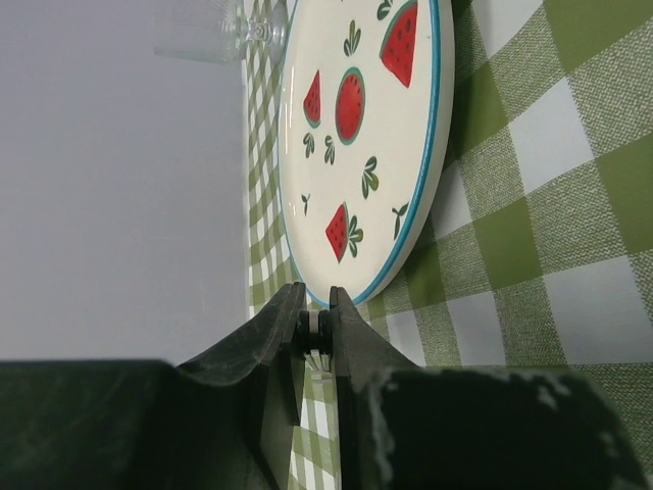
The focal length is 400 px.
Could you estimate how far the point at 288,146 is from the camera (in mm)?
309

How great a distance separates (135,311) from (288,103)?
0.300m

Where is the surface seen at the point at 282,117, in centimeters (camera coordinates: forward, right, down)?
(30.7, -3.8, -10.1)

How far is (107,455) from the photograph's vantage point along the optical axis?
3.0 centimetres

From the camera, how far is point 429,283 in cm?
16.7

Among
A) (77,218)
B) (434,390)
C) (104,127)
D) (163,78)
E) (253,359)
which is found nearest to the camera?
(434,390)

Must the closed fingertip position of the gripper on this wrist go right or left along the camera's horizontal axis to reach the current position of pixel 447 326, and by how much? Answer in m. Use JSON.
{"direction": "right", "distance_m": 0.051}

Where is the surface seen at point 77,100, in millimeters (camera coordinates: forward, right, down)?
(488, -314, -183)

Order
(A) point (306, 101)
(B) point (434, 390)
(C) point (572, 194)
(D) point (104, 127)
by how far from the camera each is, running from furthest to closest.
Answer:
(D) point (104, 127)
(A) point (306, 101)
(C) point (572, 194)
(B) point (434, 390)

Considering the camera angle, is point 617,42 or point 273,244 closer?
point 617,42

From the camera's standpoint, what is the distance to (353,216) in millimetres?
221

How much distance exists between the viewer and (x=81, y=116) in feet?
1.590

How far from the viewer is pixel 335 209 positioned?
0.245m

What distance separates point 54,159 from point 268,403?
0.515 m

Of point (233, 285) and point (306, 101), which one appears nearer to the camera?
point (306, 101)

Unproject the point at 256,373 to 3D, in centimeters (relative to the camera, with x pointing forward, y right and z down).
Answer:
(7.0, -1.3, 2.2)

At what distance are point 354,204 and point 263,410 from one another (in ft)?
0.532

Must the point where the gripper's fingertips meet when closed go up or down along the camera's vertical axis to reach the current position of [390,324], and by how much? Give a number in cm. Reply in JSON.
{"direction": "down", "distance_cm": 2.1}

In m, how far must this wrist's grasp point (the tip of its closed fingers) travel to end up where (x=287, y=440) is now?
0.059

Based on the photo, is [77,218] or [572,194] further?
[77,218]

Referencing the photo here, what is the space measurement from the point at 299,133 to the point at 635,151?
23.9 centimetres

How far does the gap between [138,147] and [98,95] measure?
0.083 metres

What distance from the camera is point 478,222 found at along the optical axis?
140mm

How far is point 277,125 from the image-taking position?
40.5 centimetres

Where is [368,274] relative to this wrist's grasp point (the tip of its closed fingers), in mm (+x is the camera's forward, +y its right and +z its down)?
(47, 23, -4)

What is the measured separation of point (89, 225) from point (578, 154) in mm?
491

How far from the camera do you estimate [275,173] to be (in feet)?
1.330
